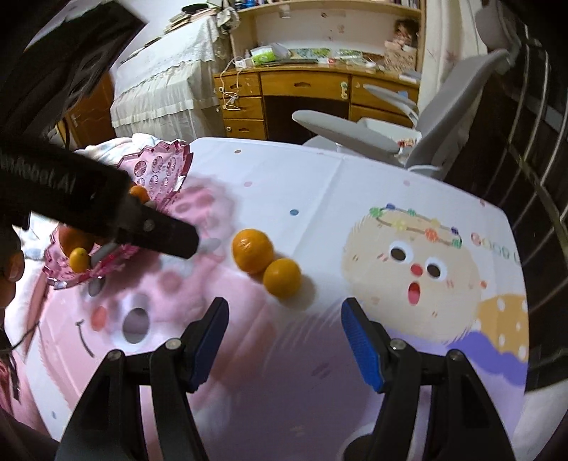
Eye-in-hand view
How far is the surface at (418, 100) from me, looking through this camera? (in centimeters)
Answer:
~61 cm.
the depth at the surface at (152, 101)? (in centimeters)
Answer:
~117 cm.
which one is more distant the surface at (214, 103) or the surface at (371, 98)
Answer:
The surface at (214, 103).
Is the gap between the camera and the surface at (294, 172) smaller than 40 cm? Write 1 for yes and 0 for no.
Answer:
1
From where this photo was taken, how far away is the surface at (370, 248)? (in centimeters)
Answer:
~22 cm.
